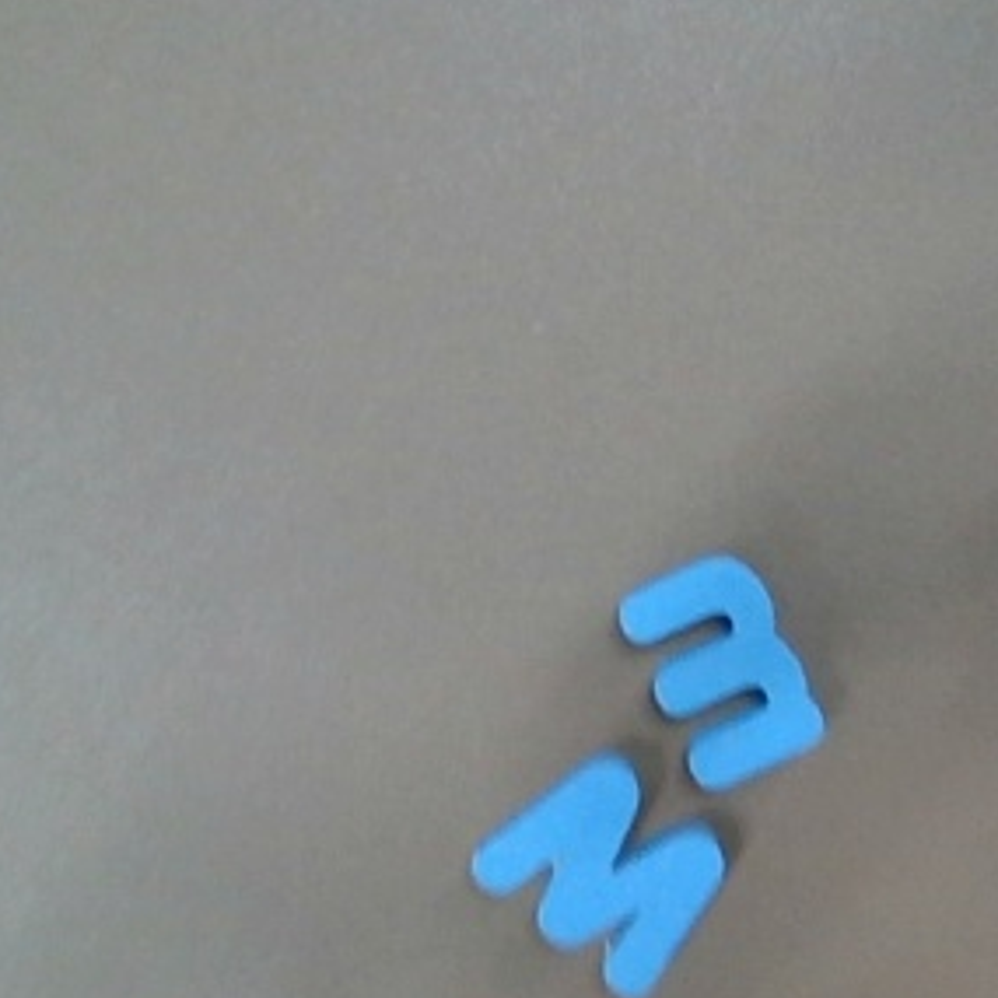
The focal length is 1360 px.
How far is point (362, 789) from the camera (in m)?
0.233
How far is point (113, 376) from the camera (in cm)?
21.8
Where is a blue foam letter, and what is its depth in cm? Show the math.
Position in the image: (639, 898)
Edges: (529, 806), (689, 931)
Span in pixels = √((689 − 529)² + (931 − 806)²) = 203 px
Real span ≈ 3.5 cm
Distance from the camera = focal length × real span / span in pixels = 1360 × 3.5 / 203 = 23.4 cm
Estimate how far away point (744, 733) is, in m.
0.228
